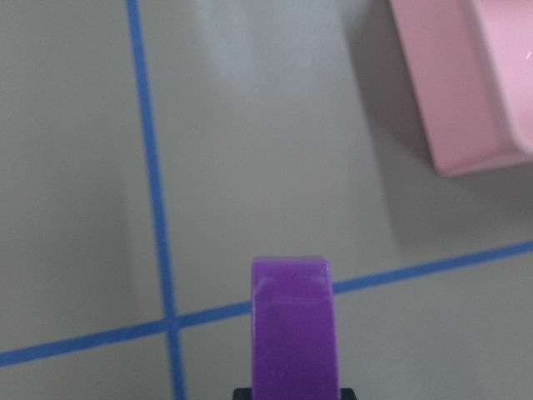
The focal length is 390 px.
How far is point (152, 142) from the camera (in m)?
0.33
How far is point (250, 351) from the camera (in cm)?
31.4
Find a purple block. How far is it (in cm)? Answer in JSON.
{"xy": [286, 291], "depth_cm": 14.4}
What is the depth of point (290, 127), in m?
0.36
